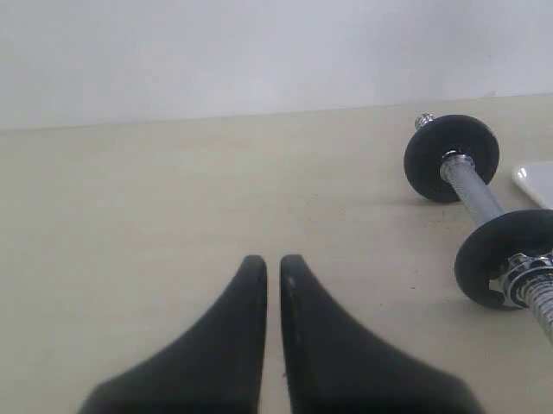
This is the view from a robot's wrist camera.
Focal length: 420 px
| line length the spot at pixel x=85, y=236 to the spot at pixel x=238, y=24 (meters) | 0.358 |
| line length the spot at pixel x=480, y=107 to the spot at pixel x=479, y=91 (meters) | 0.030 |
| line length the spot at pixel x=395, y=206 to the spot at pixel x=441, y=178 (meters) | 0.055 |
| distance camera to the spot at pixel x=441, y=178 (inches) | 17.3 |
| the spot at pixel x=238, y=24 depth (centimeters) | 60.9 |
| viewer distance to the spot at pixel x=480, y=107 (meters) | 0.656 |
